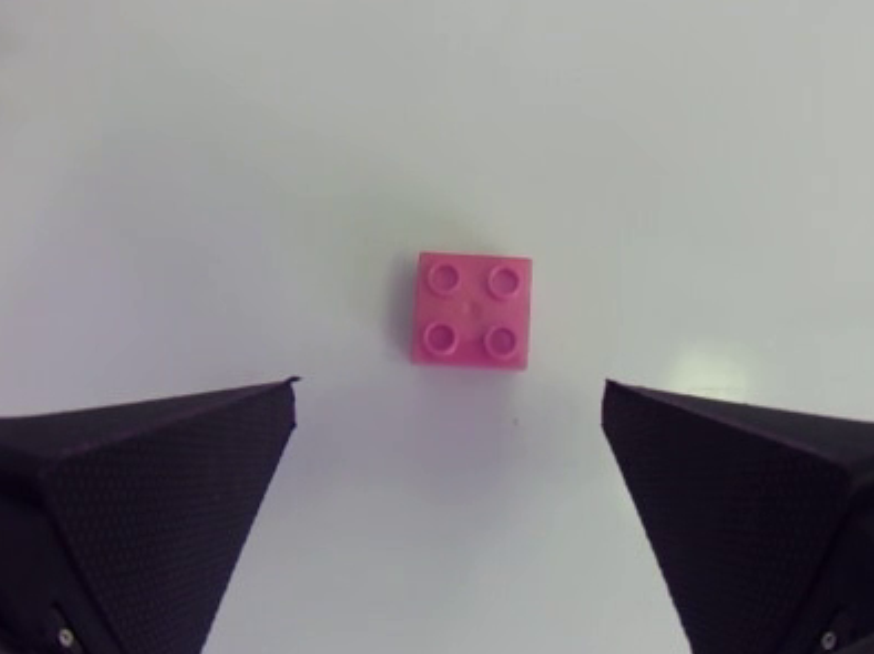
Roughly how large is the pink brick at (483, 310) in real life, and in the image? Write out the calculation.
Actual size: about 3.2 cm
Opposite edges: (412, 306), (530, 314)
Size in the image = sqrt((530 - 412)^2 + (314 - 306)^2) = 118 px
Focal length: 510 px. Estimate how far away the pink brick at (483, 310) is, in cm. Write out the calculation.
Depth = focal length * actual size / size in the image = 510 * 3.2 / 118 = 13.8 cm
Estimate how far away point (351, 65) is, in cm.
17.6
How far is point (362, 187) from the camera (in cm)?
16.6
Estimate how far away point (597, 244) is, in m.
0.161
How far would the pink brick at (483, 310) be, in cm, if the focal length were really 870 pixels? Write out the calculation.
Depth = focal length * actual size / size in the image = 870 * 3.2 / 118 = 23.6 cm
